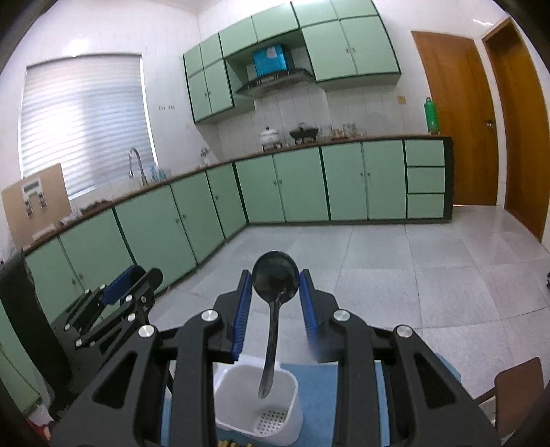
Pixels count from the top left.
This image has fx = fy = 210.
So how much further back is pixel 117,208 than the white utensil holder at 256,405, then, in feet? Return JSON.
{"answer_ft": 3.0}

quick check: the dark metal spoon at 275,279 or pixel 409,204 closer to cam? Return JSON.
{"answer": "dark metal spoon at 275,279"}

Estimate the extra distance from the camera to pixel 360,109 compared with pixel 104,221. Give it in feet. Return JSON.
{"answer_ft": 2.8}

